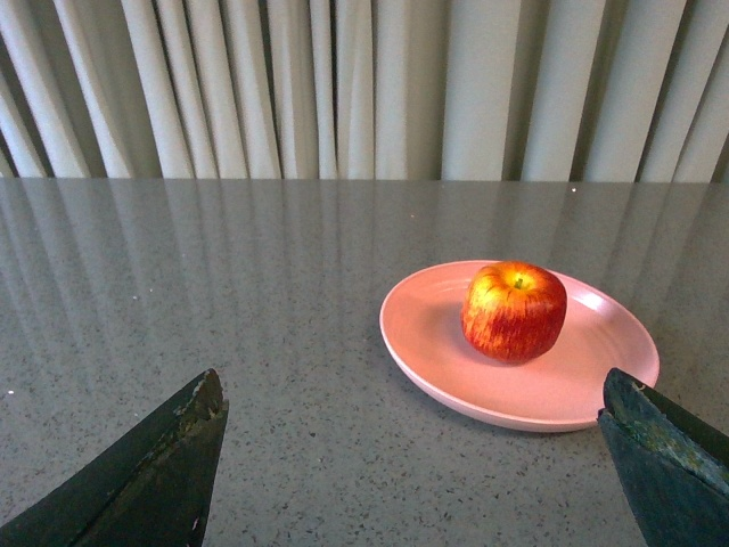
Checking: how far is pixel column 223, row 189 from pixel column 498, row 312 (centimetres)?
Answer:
roughly 53.4 centimetres
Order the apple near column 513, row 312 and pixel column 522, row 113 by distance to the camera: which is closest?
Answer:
the apple near column 513, row 312
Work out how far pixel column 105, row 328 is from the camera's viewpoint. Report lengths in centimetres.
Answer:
roughly 37.6 centimetres
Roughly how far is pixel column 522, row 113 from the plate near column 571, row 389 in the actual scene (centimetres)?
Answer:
roughly 52.7 centimetres
